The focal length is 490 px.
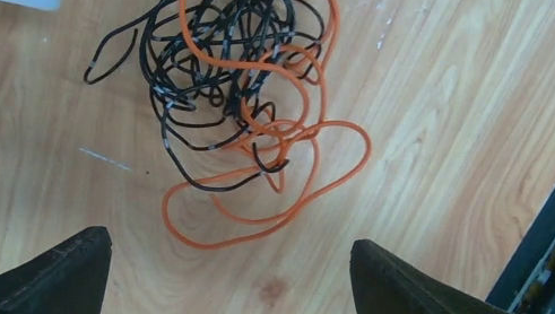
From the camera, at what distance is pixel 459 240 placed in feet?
0.836

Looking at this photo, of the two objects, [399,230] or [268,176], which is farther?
[399,230]

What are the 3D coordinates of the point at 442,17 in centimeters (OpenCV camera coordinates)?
(6.9, -5.9, 21.6)

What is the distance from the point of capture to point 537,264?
0.914 ft

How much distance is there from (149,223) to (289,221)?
0.065 meters

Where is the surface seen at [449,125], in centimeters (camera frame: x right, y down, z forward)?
(7.8, -1.4, 23.3)

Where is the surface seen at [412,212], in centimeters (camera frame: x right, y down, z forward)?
(6.5, 2.8, 24.4)

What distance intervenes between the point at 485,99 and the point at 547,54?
33mm

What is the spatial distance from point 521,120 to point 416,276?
15.8cm

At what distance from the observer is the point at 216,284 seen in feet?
0.768

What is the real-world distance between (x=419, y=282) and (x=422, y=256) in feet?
0.504

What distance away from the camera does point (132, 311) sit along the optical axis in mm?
229

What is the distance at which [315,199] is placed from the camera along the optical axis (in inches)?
9.09

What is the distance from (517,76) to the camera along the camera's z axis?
0.232 metres

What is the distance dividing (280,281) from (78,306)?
13.7 cm

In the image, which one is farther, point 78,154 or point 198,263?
point 198,263

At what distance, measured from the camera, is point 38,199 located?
203 mm

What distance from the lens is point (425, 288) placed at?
4.09 inches

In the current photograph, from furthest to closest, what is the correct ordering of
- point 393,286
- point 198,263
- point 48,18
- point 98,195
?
point 198,263 > point 98,195 > point 48,18 > point 393,286

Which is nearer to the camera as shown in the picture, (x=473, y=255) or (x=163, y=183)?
(x=163, y=183)

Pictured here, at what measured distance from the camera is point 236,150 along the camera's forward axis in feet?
0.706

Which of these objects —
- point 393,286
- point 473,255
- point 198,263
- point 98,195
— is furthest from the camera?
point 473,255

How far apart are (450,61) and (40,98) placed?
17.5cm
